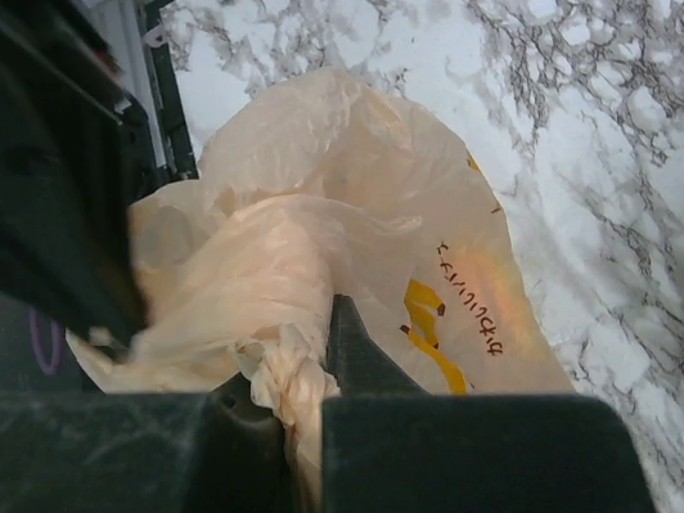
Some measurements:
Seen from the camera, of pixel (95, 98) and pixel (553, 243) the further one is pixel (553, 243).
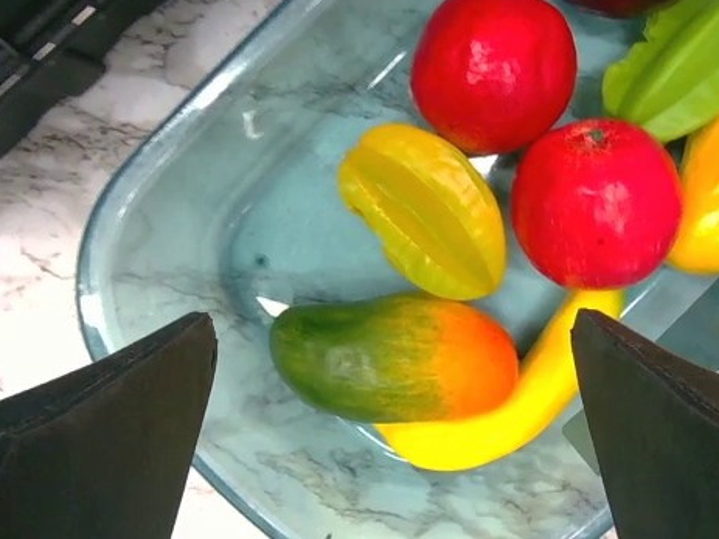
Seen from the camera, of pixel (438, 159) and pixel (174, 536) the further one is pixel (174, 536).
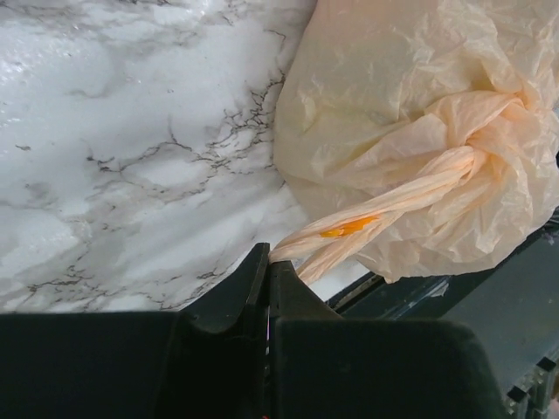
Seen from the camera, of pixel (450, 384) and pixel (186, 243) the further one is pixel (186, 243).
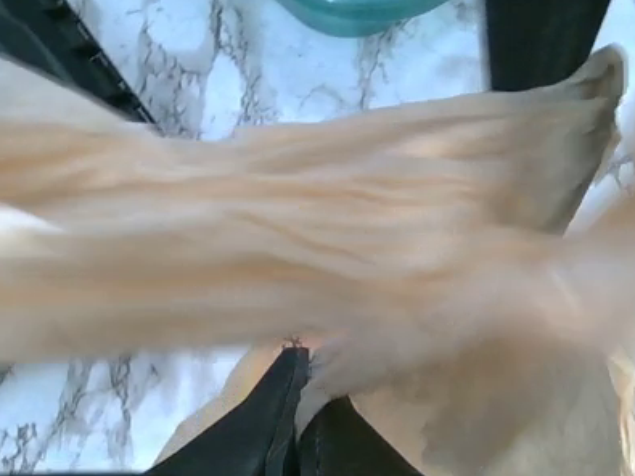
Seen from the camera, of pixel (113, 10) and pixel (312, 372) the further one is pixel (113, 10).
